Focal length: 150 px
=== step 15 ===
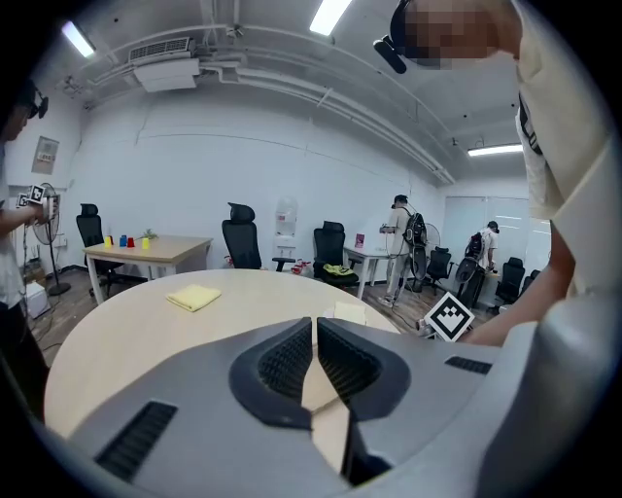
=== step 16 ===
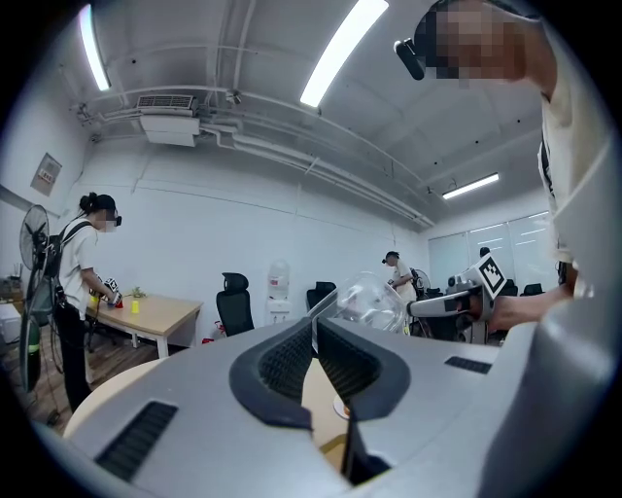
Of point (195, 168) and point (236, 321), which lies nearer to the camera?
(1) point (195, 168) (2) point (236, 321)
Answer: 2
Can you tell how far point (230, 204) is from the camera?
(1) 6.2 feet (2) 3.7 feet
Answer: 1
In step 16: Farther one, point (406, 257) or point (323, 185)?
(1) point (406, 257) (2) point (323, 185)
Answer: 1
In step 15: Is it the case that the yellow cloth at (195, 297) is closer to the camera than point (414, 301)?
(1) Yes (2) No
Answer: 1
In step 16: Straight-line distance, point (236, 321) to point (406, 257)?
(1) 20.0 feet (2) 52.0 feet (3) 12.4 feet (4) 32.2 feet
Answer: 3
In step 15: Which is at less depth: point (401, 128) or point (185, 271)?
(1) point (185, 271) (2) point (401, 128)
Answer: 1
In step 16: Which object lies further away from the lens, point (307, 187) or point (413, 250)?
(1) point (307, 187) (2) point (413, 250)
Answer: 2
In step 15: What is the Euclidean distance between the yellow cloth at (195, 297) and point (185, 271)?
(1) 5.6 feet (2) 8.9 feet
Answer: 1
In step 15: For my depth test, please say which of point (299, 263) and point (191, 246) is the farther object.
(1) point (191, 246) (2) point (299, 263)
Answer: 2
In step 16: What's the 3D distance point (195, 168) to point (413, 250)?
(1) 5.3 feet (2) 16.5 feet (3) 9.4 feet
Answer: 2
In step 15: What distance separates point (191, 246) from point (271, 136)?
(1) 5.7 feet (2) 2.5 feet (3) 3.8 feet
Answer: 1
